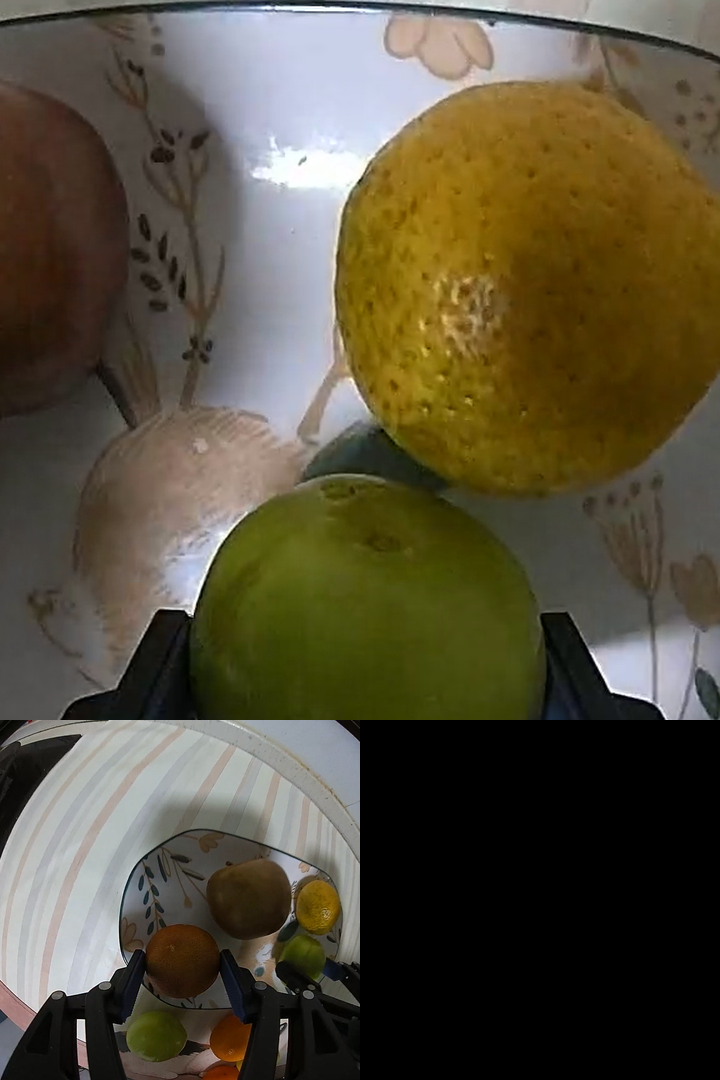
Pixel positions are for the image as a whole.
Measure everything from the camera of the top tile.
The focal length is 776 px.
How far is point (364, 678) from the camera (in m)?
0.088
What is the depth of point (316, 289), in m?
0.142
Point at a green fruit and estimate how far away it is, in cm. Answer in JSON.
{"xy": [367, 665], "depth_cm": 8.8}
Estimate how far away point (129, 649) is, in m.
0.150
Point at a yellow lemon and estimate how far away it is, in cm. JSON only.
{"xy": [541, 284], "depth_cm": 8.3}
